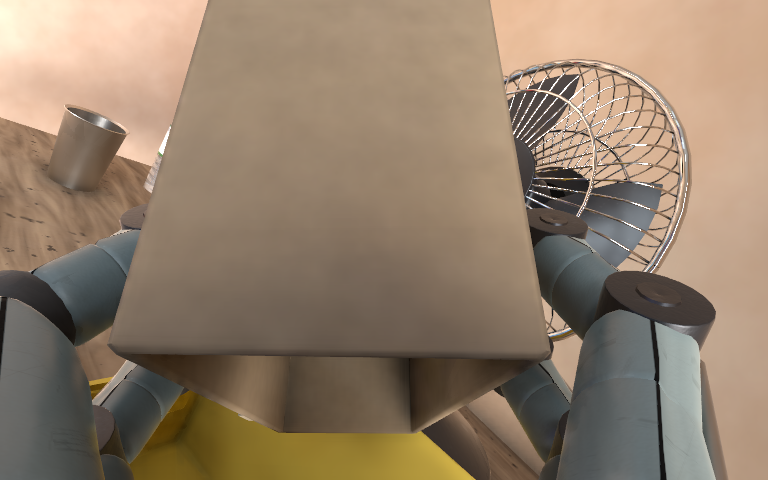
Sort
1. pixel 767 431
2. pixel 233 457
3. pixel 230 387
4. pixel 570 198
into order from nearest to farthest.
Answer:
1. pixel 230 387
2. pixel 233 457
3. pixel 570 198
4. pixel 767 431

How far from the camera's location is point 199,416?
0.957ft

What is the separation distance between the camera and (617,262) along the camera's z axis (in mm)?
322

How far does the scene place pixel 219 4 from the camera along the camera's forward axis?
0.09 m

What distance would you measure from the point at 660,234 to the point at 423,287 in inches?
21.40

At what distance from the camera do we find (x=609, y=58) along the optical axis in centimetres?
58.3

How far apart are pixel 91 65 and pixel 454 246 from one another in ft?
3.42

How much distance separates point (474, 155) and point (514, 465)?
546 mm

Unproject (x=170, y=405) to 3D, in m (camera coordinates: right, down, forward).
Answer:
(-0.054, 0.042, 0.110)

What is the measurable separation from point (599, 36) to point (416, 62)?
633 mm

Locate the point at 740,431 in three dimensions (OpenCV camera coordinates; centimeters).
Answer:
(35.2, 18.9, 43.4)

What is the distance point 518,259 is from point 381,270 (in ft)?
0.07

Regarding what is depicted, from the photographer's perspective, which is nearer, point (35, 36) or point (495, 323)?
point (495, 323)

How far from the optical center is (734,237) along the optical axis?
1.532 ft

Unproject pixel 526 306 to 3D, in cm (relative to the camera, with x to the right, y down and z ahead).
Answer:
(2.1, 1.0, 6.4)

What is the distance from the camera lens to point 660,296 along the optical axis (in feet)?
0.25

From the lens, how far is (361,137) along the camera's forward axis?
7.6cm

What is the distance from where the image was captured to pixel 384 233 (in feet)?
0.22

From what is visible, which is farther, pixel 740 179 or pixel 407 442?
pixel 740 179

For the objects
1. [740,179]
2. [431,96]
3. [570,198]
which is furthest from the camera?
[740,179]

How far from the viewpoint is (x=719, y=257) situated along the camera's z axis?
471 mm

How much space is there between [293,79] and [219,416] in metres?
0.26

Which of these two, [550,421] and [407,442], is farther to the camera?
[407,442]
